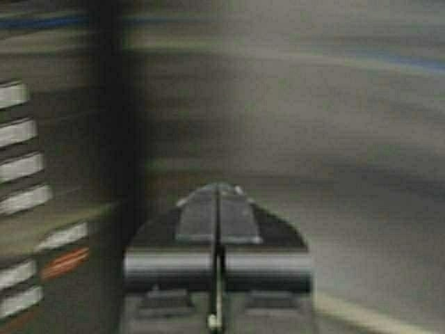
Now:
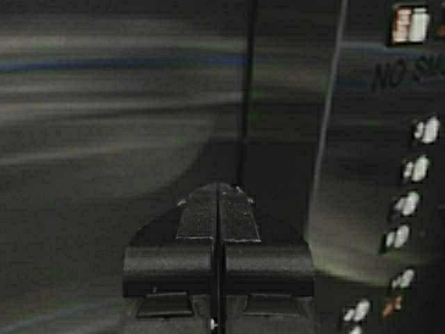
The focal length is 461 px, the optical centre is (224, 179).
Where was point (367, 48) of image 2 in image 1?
out of view
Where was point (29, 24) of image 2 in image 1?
out of view
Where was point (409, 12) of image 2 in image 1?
out of view
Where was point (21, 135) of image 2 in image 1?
out of view
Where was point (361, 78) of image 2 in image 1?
out of view
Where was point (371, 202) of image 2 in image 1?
out of view
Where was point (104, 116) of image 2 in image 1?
out of view
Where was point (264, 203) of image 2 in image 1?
out of view
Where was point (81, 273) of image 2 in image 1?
out of view
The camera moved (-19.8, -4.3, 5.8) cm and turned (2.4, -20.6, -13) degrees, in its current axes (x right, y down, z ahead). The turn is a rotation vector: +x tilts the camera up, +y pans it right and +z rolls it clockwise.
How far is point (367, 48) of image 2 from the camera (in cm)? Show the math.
Same point in image 1: out of view, so can't triangulate
Depth by eye: about 27.9 cm
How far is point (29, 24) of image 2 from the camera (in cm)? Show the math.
Same point in image 1: out of view, so can't triangulate
Depth by eye: about 23.0 cm
